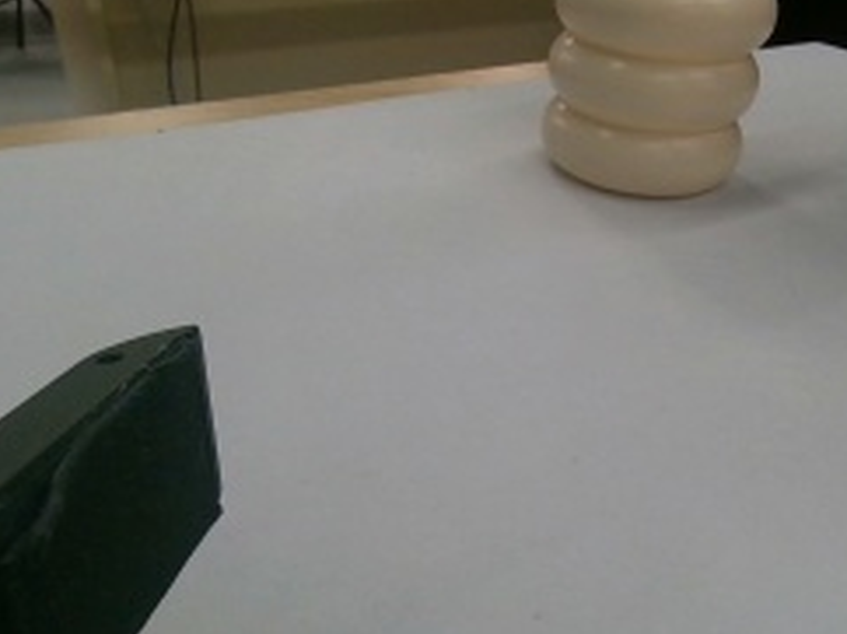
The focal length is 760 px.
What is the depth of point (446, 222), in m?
0.332
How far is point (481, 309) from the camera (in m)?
0.274
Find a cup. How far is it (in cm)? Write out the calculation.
Position in the image: (659, 78)
Edges: (547, 63), (756, 86)
Apparent span = √((756 − 547)² + (86 − 63)²) = 210 px
Actual span ≈ 9.8 cm
Depth = focal length × actual span ÷ apparent span = 760 × 9.8 ÷ 210 = 35.5 cm
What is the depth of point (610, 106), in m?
0.346
